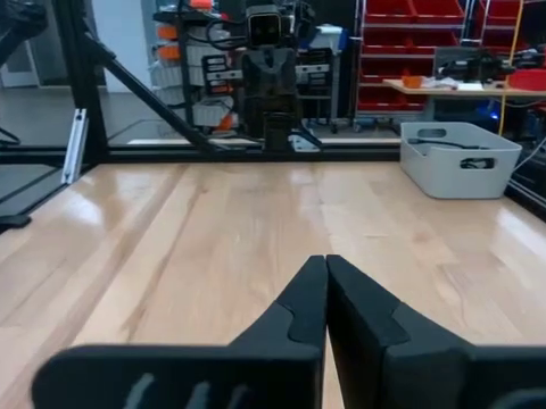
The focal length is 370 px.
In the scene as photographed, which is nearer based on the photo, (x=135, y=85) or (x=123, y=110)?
(x=135, y=85)

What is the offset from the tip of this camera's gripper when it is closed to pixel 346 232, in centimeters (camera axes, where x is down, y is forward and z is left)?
(1.6, 35.8, -7.9)

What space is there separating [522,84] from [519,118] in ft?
3.642

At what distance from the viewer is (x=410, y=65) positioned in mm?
4166

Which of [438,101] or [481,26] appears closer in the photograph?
[438,101]

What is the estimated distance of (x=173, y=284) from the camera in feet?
1.214

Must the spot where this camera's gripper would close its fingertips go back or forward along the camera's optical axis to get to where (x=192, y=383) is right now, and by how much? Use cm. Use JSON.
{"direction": "back", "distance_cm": 7.2}

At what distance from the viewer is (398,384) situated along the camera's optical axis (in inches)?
2.01

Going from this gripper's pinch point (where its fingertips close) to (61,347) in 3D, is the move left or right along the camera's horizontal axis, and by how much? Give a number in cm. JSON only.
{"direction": "left", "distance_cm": 18.2}

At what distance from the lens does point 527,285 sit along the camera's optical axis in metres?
0.359

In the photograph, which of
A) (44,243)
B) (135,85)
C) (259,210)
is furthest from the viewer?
(135,85)

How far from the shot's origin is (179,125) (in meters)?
0.714

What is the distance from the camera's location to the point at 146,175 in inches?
26.38

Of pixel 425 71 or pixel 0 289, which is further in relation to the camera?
pixel 425 71

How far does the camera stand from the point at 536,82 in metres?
2.359

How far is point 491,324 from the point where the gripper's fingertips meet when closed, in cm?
28.0

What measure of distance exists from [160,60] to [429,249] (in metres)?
2.619

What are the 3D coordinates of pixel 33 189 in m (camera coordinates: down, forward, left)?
(-0.025, 0.614, 0.391)

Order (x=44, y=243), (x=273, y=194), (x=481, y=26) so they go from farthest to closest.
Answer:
(x=481, y=26) > (x=273, y=194) > (x=44, y=243)

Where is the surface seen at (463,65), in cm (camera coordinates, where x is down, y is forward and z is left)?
(-99.6, 257.1, -136.2)

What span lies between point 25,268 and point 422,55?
4483 mm

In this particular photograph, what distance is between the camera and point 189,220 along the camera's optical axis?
0.502m

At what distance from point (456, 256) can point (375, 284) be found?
38.0cm

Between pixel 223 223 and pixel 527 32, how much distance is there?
398.0 cm

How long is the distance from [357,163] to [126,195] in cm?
43.0

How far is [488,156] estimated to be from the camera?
0.524m

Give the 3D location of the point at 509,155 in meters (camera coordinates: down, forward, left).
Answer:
(-0.072, 0.521, -0.344)
